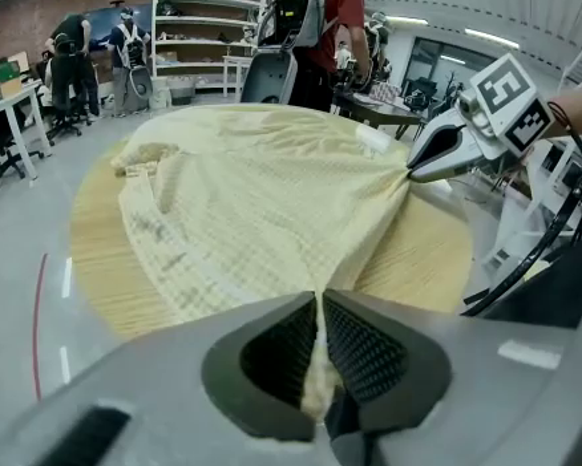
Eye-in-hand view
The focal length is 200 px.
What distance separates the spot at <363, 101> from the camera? approx. 116.6 centimetres
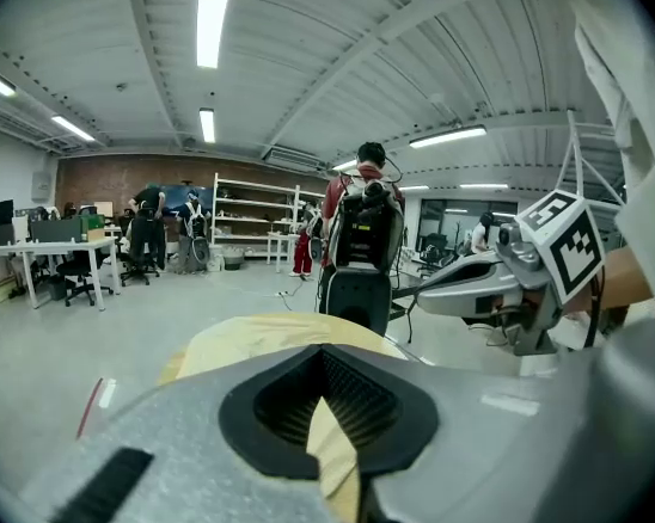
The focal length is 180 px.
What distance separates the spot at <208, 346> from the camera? approx. 37.9 centimetres
